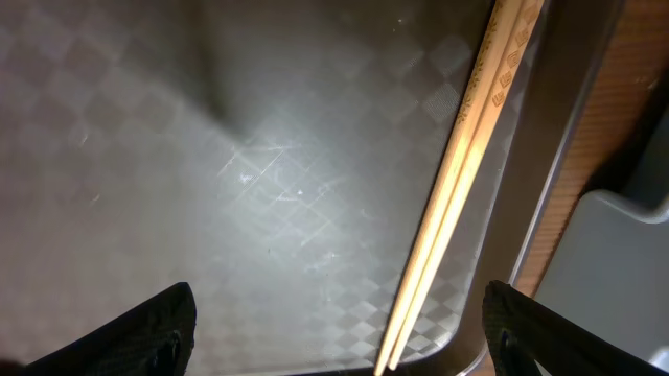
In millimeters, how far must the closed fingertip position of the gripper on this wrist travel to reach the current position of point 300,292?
86

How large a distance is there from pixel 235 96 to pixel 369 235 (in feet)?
0.281

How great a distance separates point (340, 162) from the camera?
140 millimetres

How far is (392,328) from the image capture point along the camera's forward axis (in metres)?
0.195

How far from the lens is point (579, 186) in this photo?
15.7 centimetres

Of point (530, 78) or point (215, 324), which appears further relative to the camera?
point (215, 324)

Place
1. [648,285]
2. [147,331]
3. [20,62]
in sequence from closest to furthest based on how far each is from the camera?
[147,331], [20,62], [648,285]

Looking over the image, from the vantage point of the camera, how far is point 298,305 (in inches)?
7.12

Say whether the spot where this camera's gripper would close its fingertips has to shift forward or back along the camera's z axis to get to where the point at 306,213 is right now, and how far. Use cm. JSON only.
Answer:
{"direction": "forward", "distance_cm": 5.7}

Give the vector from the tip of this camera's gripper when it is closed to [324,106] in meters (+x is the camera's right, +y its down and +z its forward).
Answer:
(-0.002, -0.065, 0.033)

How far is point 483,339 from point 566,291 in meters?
0.052

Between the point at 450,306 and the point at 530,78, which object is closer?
the point at 530,78

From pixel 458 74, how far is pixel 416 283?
107 mm

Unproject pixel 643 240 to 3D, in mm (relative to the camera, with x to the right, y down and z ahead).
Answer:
(127, 22, 137)

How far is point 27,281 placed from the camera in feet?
0.517

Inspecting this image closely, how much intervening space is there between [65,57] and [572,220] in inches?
8.80

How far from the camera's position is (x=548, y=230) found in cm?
16.8

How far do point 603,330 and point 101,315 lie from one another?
0.245 m

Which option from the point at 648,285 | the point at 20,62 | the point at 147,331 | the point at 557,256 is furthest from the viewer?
the point at 557,256

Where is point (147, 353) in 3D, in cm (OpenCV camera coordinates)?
(-4.2, 3.8, 7.7)

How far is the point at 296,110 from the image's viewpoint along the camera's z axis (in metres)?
0.128

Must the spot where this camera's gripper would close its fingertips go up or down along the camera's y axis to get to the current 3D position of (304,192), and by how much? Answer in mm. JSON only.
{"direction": "up", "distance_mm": 32}

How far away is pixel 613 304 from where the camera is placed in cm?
15.1

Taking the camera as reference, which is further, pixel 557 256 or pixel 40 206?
pixel 557 256

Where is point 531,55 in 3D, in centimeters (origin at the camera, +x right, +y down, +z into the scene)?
(7.4, -4.8, 12.5)

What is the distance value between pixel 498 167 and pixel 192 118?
12.7cm

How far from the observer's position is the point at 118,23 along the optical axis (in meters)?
0.108
